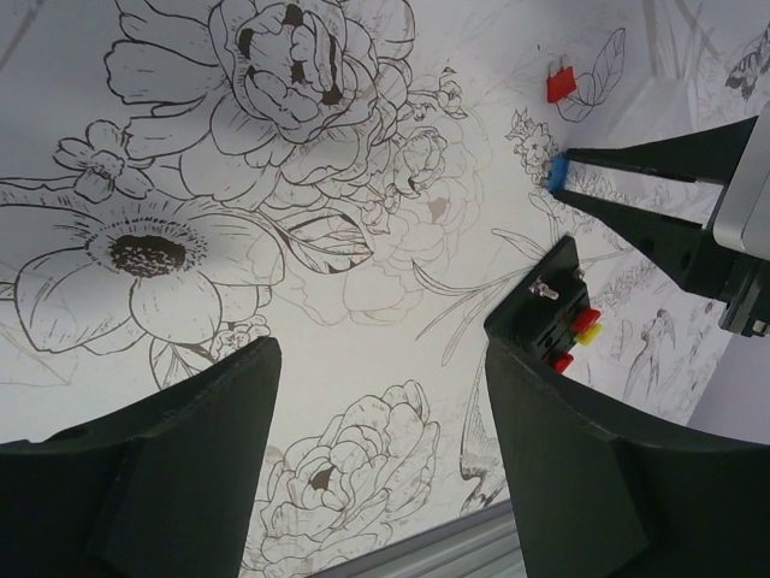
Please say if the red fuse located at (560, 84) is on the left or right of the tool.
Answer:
The side of the gripper that the red fuse located at (560, 84) is on is the right.
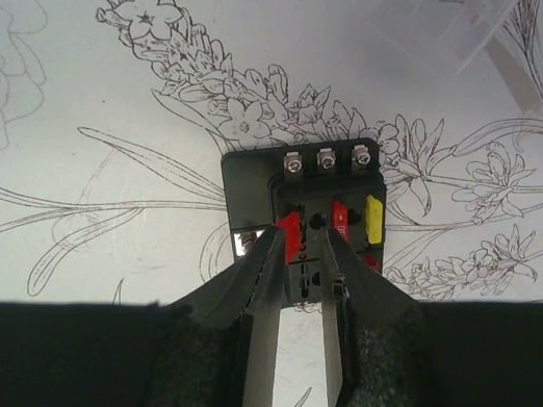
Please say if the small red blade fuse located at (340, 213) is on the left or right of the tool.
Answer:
The side of the gripper that the small red blade fuse located at (340, 213) is on is the right.
